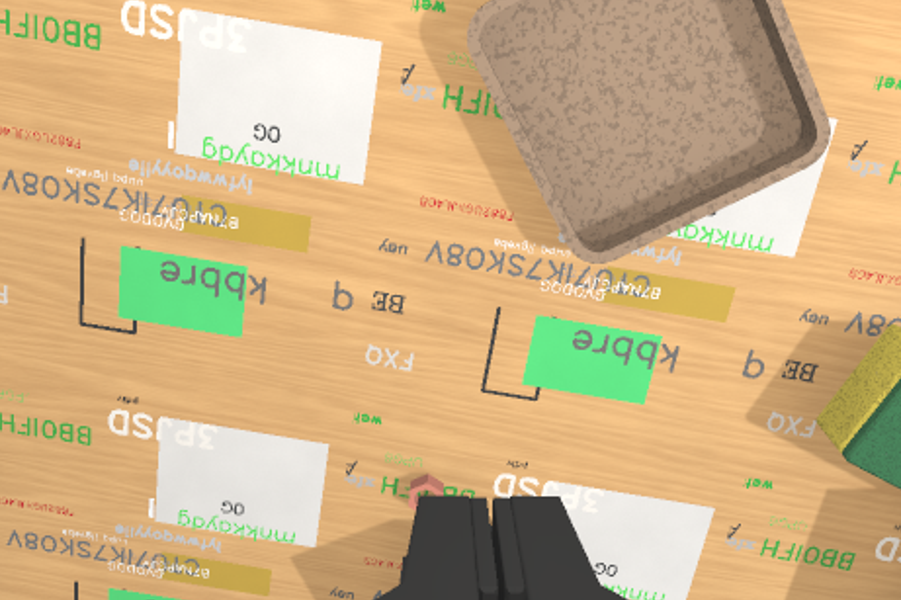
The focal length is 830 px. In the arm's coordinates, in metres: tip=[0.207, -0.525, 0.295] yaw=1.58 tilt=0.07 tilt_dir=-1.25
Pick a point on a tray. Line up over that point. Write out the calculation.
Tray: at (651, 75)
Where the gripper would land: (483, 180)
Offset right in the picture ~ 0.065 m
Offset up in the picture ~ 0.044 m
Picture right, in the arm's axes = (cos(yaw), sin(yaw)) = (cos(1.58), sin(1.58)) = (-0.009, 1.000)
Picture up, in the arm's axes = (-sin(yaw), cos(yaw)) = (-1.000, -0.009)
Move = offset right * picture right + offset up * picture up = 0.065 * (-0.009, 1.000) + 0.044 * (-1.000, -0.009) = (-0.045, 0.065) m
Target = tip + move = (0.207, -0.525) + (-0.045, 0.065) = (0.162, -0.460) m
Length of the move = sqrt((-0.045)**2 + 0.065**2) = 0.079 m
Lined up before the move (within 0.02 m)? 0.079 >= 0.02, so no
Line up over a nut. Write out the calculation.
Nut: at (423, 485)
Where the gripper would land: (483, 180)
Offset right in the picture ~ -0.024 m
Offset up in the picture ~ -0.146 m
Picture right, in the arm's axes = (cos(yaw), sin(yaw)) = (cos(1.58), sin(1.58)) = (-0.009, 1.000)
Picture up, in the arm's axes = (-sin(yaw), cos(yaw)) = (-1.000, -0.009)
Move = offset right * picture right + offset up * picture up = -0.024 * (-0.009, 1.000) + (-0.146) * (-1.000, -0.009) = (0.146, -0.023) m
Target = tip + move = (0.207, -0.525) + (0.146, -0.023) = (0.353, -0.548) m
Length of the move = sqrt(0.146**2 + (-0.023)**2) = 0.148 m
Lined up before the move (within 0.02 m)? 0.148 >= 0.02, so no
